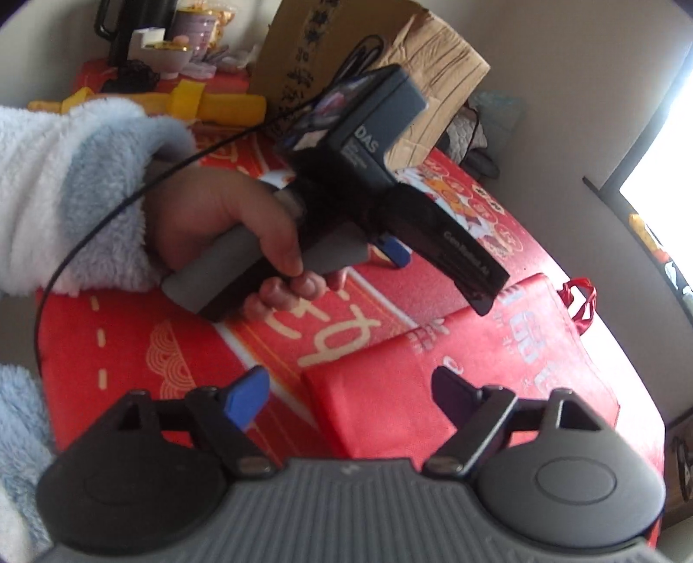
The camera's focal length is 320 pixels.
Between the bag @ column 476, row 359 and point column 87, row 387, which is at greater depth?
The bag @ column 476, row 359.
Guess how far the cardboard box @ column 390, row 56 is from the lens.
26.5 cm.
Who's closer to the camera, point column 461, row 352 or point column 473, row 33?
Point column 461, row 352.
